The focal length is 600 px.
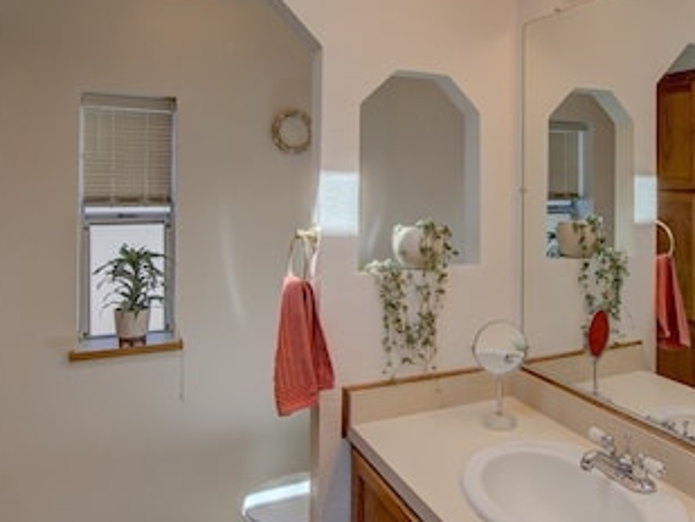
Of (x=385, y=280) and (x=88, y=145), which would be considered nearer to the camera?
(x=385, y=280)

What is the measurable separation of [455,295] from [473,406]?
1.15ft

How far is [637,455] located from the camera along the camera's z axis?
138 cm

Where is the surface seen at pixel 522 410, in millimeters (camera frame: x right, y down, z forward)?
(556, 455, 1895)

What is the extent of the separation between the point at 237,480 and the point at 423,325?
4.79 ft

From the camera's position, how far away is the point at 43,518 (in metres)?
2.65

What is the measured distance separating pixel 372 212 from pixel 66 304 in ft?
4.43

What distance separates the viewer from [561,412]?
1763 mm

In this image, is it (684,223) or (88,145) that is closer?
(684,223)

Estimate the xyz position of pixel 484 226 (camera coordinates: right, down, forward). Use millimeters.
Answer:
(454, -118, 1915)

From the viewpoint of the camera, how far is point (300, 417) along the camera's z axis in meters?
2.95

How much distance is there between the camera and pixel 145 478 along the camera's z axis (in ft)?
9.09

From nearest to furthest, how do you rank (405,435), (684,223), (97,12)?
1. (684,223)
2. (405,435)
3. (97,12)

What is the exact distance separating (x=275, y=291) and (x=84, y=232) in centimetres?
84

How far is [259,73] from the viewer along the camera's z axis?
8.85ft

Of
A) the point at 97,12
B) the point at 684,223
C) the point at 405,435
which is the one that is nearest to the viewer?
the point at 684,223

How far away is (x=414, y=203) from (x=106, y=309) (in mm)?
1465

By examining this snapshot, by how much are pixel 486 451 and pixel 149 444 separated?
65.8 inches

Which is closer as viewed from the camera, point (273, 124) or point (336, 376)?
point (336, 376)

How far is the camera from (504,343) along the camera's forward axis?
6.05 ft

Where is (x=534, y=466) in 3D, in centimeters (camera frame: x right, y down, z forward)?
(49, 52, 159)

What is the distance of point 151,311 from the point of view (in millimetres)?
2816

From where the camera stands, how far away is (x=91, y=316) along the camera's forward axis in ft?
9.13
